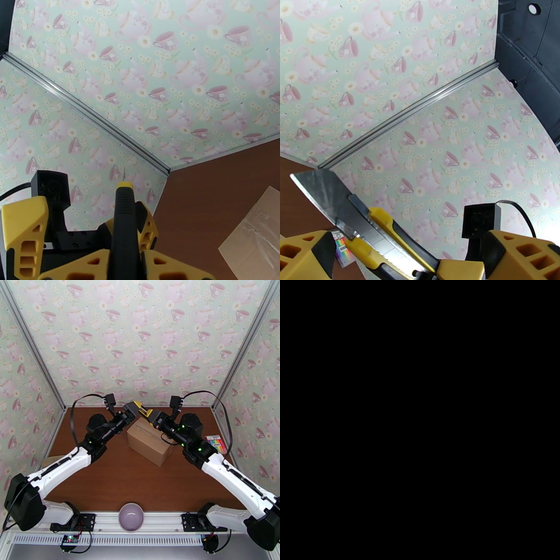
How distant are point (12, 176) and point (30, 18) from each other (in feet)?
1.91

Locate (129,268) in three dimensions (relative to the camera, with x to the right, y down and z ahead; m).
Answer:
(-0.003, 0.050, 0.066)

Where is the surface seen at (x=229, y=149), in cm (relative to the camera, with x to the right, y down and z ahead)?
(32.4, 2.9, 66.7)

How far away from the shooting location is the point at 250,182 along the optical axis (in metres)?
0.47

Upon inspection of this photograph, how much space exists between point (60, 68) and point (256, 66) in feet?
2.18

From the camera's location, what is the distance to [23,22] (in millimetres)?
529

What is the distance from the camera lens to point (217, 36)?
0.39 metres

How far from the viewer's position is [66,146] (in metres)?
0.75

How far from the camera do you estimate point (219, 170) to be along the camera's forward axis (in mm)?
620

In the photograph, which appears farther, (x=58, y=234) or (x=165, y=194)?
(x=165, y=194)

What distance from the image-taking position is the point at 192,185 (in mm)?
687

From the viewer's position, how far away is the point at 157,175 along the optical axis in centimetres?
92.5

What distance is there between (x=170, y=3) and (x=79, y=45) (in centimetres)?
32.8

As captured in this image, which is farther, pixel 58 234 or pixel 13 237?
pixel 58 234

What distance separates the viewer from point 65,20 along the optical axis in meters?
0.50

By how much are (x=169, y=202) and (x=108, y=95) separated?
0.47 meters

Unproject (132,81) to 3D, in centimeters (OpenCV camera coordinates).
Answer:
(-2.2, -18.7, 62.4)

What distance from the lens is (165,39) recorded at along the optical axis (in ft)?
1.51

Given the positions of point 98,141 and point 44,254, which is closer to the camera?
point 44,254

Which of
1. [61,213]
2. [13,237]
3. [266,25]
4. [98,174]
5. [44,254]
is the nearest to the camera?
[13,237]

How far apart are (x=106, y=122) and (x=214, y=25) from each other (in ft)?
1.96

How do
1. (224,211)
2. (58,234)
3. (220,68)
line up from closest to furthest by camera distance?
(58,234), (220,68), (224,211)

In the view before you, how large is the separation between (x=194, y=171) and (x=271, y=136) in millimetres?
330
